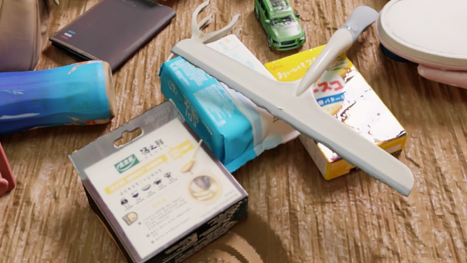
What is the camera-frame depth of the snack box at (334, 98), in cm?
64.1
